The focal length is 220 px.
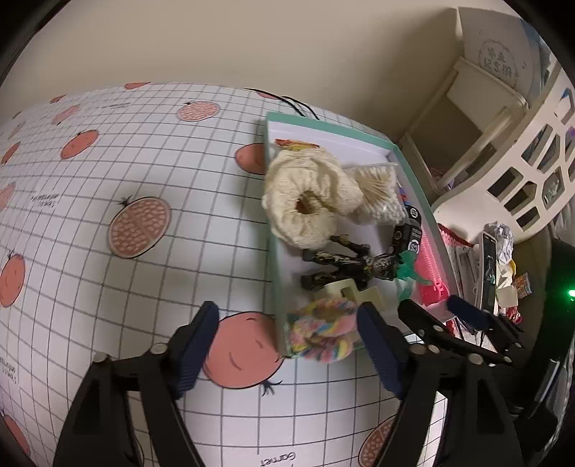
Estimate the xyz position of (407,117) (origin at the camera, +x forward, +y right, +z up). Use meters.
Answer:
(0.423, 0.304, 0.328)

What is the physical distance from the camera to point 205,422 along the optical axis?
12.1 cm

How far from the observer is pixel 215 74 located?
1.167 ft

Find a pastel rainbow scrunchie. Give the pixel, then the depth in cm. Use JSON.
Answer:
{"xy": [319, 338], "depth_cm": 13.1}

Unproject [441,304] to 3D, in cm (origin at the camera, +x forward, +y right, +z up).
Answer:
(23.3, 20.4, -7.5)

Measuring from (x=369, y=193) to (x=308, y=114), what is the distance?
22.4cm

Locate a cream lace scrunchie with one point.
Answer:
[306,201]

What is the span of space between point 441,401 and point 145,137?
0.517 meters

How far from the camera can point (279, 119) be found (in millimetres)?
273

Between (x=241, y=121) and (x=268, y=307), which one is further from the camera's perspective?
(x=241, y=121)

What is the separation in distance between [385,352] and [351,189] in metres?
0.146

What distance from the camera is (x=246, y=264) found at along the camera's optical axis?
0.628 ft

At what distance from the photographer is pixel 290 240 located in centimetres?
17.4

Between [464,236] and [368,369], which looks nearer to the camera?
[368,369]

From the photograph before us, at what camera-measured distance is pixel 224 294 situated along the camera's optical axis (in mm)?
174

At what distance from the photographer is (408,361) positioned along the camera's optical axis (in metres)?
0.066

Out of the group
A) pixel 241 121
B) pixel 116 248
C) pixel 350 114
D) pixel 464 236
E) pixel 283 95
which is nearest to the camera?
pixel 116 248

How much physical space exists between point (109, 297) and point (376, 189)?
28.4cm

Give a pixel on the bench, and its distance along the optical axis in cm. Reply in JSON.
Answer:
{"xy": [143, 179], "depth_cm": 19.7}

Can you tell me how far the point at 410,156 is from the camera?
436mm
